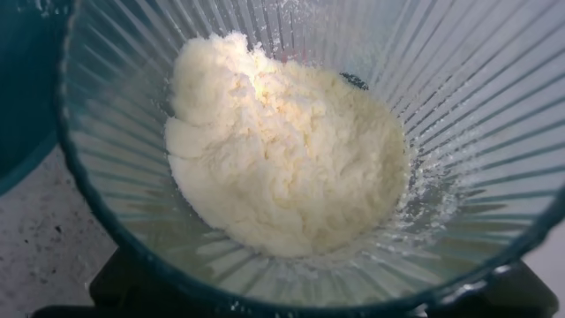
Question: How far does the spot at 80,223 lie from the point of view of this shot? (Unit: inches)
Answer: roughly 8 inches

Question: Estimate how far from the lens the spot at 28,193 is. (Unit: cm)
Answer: roughly 18 centimeters

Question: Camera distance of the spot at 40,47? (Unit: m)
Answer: roughly 0.16 meters

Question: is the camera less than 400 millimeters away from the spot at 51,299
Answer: yes

